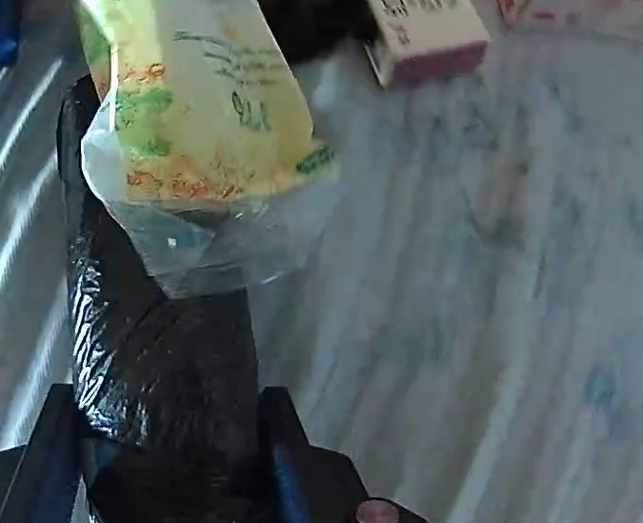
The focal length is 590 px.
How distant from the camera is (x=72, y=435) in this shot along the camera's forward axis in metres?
0.099

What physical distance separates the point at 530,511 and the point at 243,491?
0.259 feet

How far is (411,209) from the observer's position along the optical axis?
0.475ft

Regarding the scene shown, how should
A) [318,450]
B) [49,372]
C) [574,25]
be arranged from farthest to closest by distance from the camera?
1. [574,25]
2. [49,372]
3. [318,450]

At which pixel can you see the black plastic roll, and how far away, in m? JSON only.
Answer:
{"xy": [172, 504], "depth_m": 0.094}

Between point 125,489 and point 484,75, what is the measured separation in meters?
0.136

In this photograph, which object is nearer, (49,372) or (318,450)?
(318,450)

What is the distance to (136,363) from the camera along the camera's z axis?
10.0 cm

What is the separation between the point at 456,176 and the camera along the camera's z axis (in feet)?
0.486

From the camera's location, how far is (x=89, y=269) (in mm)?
107

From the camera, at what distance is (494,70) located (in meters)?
0.156

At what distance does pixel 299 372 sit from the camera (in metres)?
0.133

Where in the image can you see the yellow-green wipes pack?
(182, 18)

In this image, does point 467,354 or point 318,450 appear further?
point 467,354

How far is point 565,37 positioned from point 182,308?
14.0 cm

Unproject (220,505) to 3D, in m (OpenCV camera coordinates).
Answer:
(-0.016, 0.043, 0.096)

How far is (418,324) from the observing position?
0.139 meters

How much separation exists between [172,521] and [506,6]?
15.7 cm

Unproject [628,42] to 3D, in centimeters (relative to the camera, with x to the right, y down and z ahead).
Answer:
(10.5, -6.8, 16.5)
